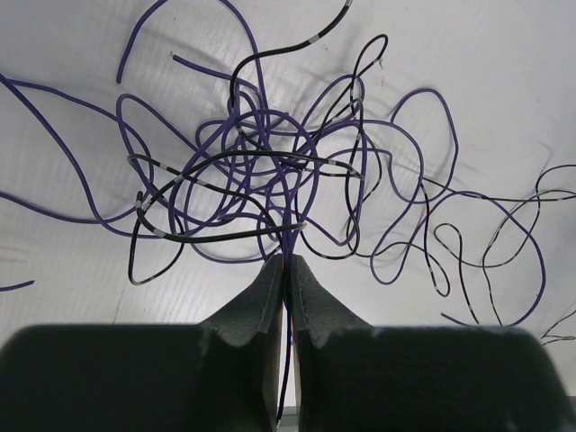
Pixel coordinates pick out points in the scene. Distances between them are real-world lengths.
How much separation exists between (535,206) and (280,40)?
0.859 feet

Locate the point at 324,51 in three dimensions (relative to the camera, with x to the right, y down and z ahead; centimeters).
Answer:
(2.3, -8.8, 17.3)

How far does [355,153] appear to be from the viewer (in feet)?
0.68

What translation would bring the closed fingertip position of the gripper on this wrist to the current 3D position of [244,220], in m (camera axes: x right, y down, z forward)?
(-0.019, -0.021, 0.057)

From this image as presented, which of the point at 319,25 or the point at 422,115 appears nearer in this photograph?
the point at 319,25

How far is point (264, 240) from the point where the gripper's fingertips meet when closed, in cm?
7.1

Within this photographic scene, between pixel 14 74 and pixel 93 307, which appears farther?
pixel 93 307

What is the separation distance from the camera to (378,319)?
0.30m

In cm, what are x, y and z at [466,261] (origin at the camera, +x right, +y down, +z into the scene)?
(16.2, 2.9, 29.6)

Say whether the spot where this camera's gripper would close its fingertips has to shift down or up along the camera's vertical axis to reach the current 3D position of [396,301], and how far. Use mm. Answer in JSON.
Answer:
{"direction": "down", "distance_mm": 45}

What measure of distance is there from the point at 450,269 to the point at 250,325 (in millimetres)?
267

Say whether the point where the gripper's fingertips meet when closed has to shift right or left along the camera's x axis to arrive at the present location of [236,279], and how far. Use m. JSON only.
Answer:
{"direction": "left", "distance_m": 0.026}

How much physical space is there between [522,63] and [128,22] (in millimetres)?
228

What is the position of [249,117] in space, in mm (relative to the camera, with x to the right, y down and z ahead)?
(-15, -56, 177)

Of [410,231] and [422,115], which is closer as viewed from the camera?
[422,115]

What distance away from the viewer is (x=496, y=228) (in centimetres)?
28.6

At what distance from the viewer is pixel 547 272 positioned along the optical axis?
0.35 metres

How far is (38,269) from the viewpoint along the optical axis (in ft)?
0.61

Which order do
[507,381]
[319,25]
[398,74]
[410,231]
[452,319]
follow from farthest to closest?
[452,319]
[410,231]
[398,74]
[319,25]
[507,381]

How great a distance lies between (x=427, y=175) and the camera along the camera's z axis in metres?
0.23

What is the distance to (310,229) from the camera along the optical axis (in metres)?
0.23

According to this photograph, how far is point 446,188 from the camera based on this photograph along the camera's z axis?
0.806ft

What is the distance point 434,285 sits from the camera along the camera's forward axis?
0.30 m

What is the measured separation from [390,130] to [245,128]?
0.292 ft

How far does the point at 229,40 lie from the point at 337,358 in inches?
6.40

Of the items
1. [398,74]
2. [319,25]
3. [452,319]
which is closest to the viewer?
[319,25]

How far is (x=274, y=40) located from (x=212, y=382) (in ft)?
0.55
